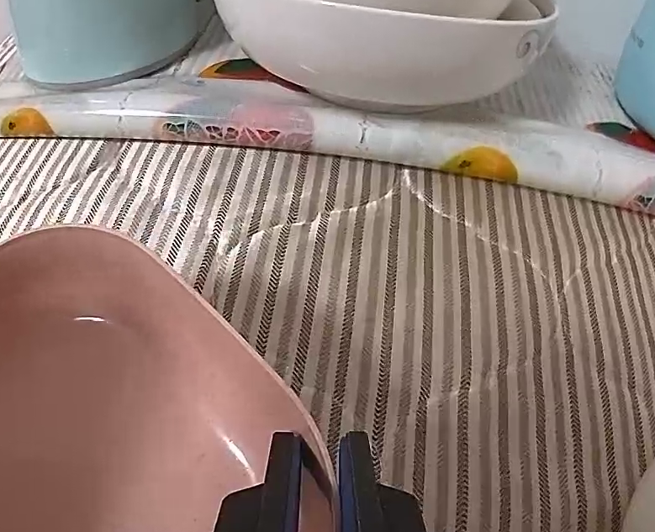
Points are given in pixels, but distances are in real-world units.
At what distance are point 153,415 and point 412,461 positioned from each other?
89mm

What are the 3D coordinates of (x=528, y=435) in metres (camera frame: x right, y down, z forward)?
(0.076, 0.063, 0.177)

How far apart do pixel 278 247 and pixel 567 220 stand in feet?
0.49

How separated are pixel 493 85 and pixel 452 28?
50 millimetres

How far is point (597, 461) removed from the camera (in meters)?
0.17

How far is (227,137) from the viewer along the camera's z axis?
9.75 inches

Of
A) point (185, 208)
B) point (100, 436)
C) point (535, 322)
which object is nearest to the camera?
point (100, 436)

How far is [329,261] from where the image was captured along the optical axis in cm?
22.0

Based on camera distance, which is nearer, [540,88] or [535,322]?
[535,322]

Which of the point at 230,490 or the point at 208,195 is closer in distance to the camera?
the point at 230,490

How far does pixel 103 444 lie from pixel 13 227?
0.14 meters

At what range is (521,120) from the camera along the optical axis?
27.6 centimetres

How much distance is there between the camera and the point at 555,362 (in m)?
0.20

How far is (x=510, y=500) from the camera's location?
0.531 ft

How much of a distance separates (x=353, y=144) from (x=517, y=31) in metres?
0.10

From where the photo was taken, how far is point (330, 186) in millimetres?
247

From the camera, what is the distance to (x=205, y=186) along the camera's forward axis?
0.797 ft

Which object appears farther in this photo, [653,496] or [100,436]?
[100,436]

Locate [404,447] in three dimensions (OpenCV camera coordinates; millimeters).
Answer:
(27, 63, 173)

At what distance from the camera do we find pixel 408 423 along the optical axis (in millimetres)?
179

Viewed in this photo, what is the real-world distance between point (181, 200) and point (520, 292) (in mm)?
161

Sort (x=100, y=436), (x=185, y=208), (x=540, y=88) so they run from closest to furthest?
(x=100, y=436)
(x=185, y=208)
(x=540, y=88)

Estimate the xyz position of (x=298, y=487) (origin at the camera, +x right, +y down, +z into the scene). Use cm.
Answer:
(-0.6, 4.4, 9.7)
